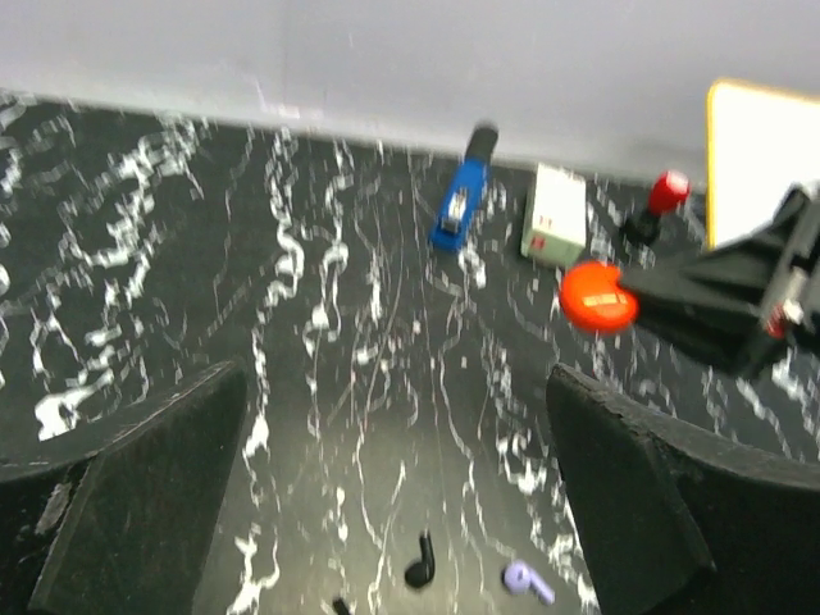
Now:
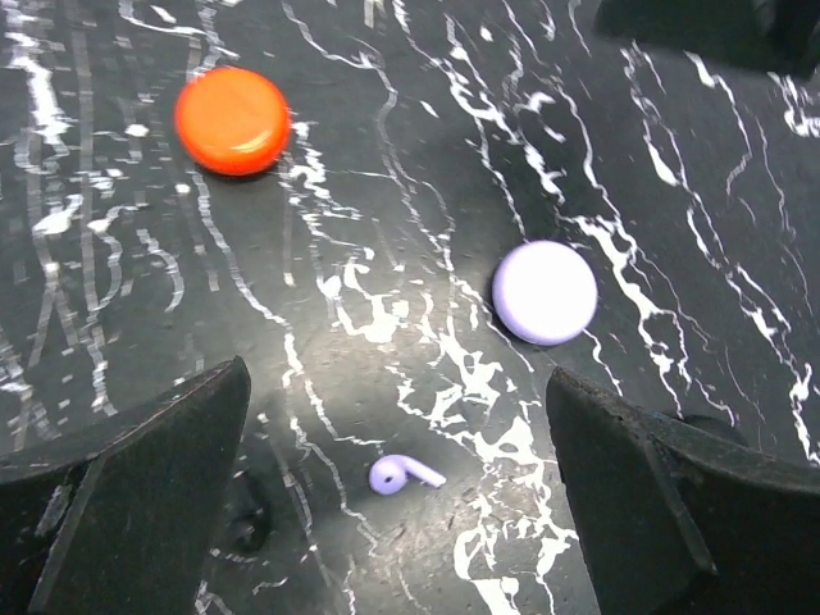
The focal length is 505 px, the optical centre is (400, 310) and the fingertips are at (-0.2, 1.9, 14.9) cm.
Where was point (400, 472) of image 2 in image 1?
[528, 575]
